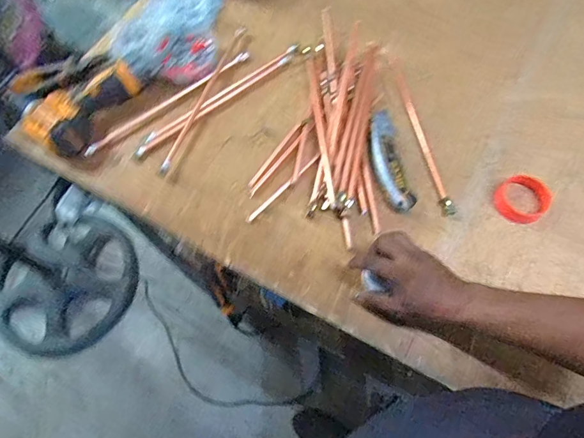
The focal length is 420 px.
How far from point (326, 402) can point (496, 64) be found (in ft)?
3.191

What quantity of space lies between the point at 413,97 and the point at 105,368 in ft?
3.917

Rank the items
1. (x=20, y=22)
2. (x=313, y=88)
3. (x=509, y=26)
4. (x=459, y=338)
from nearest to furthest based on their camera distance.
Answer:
1. (x=459, y=338)
2. (x=313, y=88)
3. (x=509, y=26)
4. (x=20, y=22)

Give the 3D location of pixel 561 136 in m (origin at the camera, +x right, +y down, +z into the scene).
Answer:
(0.414, -0.126, 0.643)

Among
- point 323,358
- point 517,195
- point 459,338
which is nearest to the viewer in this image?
point 459,338

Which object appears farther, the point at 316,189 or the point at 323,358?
the point at 323,358

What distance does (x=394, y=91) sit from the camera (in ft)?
2.194

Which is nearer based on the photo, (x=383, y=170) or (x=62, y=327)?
(x=383, y=170)

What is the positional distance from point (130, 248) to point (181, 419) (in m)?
0.557

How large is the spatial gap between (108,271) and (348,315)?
3.513 feet

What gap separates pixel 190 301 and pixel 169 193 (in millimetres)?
808

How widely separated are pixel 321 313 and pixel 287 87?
0.374 metres

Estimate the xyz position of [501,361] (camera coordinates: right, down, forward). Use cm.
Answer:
(25.6, 17.4, 51.0)

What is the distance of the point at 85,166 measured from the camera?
0.621 m

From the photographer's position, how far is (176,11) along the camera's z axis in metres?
0.713

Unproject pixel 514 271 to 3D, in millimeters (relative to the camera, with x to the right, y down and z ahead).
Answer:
(296, 69, 555)

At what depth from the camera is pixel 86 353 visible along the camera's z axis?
1312mm

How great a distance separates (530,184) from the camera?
601 mm

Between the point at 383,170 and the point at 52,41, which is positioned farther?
the point at 52,41

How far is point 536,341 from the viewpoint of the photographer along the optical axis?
424mm

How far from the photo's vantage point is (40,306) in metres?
1.345

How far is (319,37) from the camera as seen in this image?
0.712 meters

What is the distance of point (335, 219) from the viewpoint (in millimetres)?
586
